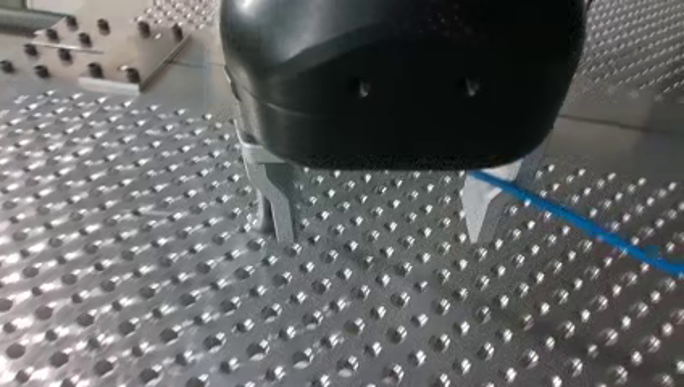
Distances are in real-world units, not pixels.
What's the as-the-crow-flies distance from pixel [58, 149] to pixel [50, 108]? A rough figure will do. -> approximately 51 millimeters
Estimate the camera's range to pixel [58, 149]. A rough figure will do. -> approximately 314 millimeters
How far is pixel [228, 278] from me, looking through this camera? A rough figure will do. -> approximately 247 millimeters
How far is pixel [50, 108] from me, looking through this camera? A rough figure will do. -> approximately 345 millimeters
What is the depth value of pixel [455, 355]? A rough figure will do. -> approximately 224 millimeters
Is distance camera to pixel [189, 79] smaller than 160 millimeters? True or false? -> false
